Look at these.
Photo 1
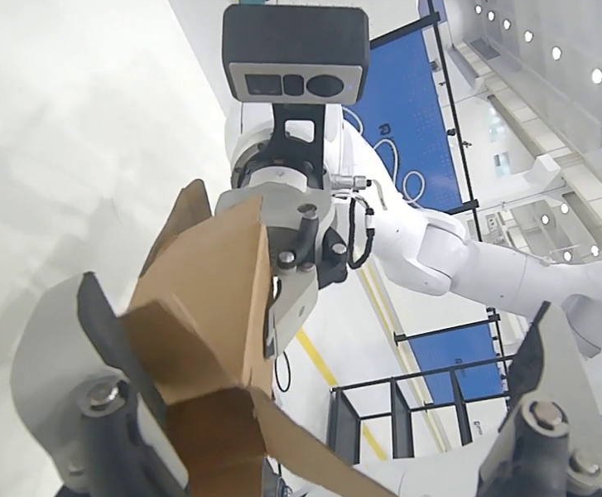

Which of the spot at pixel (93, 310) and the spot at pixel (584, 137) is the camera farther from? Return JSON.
{"value": "spot at pixel (584, 137)"}
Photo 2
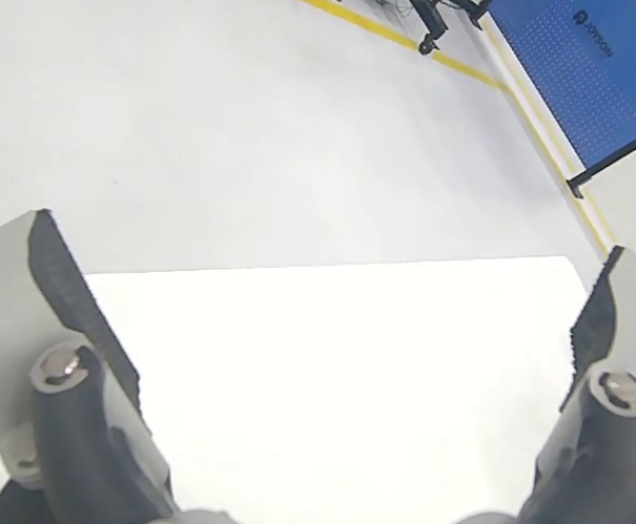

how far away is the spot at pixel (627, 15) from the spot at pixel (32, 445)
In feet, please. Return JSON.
{"value_ft": 12.3}
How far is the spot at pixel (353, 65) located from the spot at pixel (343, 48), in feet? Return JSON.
{"value_ft": 0.3}
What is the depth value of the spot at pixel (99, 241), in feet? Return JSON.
{"value_ft": 3.4}
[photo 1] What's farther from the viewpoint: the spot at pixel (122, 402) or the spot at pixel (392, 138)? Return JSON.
{"value": "spot at pixel (392, 138)"}
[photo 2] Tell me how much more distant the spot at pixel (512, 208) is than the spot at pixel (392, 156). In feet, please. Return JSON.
{"value_ft": 1.6}
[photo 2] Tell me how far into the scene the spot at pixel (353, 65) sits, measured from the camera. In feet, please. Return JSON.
{"value_ft": 6.8}
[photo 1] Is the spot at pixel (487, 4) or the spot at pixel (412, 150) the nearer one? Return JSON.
{"value": "spot at pixel (412, 150)"}
